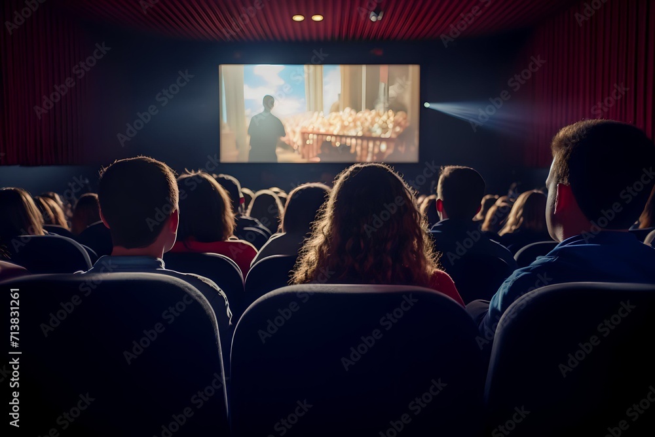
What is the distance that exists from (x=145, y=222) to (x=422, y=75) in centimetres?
864

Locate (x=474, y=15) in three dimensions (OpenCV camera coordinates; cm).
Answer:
(238, -328, 782)

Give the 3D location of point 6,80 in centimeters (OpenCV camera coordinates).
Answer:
(-475, -204, 718)

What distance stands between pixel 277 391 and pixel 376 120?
854 cm

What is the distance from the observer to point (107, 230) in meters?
3.02

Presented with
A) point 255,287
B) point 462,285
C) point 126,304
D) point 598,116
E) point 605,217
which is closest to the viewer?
point 126,304

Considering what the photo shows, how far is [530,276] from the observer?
1167 mm

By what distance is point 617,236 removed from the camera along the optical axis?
122cm

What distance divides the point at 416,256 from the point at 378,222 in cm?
15

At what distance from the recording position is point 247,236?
3.38m

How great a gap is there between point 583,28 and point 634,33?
115cm

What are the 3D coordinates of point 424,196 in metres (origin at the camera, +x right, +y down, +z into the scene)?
(1.71, -0.40, 8.59)

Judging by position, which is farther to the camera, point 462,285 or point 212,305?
point 462,285

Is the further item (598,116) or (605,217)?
(598,116)

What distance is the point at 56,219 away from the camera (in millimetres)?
4262

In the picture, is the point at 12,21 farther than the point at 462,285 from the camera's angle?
Yes

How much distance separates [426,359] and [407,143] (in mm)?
8736

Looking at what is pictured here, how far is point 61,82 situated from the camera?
798 centimetres

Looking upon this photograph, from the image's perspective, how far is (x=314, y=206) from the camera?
2.52 meters

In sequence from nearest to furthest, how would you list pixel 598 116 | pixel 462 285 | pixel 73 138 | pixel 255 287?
pixel 255 287
pixel 462 285
pixel 598 116
pixel 73 138

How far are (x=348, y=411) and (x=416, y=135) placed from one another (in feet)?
29.0

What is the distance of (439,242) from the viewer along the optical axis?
227 cm

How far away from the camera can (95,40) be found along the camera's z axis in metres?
8.77
